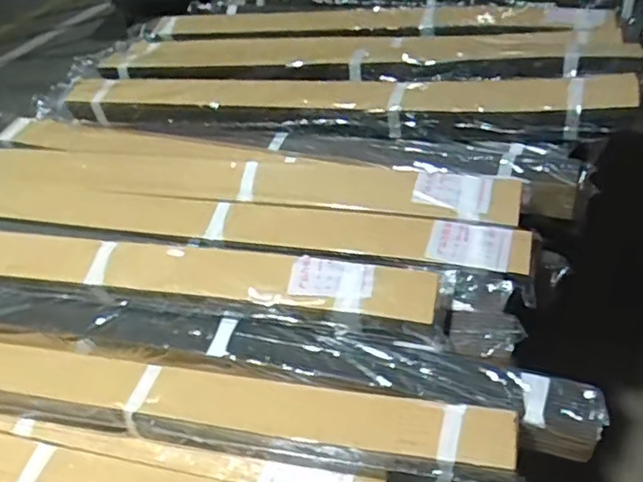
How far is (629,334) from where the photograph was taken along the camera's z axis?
1.848 m

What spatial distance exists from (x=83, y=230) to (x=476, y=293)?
617 millimetres

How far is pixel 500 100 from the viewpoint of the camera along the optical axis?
0.939 m

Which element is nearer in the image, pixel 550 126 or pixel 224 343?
pixel 224 343

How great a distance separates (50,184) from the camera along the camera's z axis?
3.437 ft

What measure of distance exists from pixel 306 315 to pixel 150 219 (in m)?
0.343

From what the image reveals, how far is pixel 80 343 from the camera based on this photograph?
870mm

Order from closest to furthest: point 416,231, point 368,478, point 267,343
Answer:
point 368,478, point 267,343, point 416,231

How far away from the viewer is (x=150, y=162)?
1.020 m

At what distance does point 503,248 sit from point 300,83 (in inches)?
18.21

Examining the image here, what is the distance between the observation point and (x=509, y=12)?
1279 millimetres

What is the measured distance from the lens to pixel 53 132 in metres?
1.196

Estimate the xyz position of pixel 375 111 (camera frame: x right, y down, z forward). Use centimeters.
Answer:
(8.8, -21.1, 98.5)

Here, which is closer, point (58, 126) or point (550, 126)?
point (550, 126)

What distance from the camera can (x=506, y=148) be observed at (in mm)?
957

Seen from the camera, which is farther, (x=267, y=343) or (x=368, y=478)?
(x=267, y=343)

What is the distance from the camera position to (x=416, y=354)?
74.6 cm

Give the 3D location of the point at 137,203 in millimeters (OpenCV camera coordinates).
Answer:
(-294, -60, 969)

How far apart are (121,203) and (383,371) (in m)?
0.514

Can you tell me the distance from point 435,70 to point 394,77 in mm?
70

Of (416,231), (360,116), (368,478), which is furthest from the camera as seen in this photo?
(360,116)

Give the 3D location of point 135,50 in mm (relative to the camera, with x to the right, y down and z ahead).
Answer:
(-373, -383, 1215)

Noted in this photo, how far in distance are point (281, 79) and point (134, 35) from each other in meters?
0.628
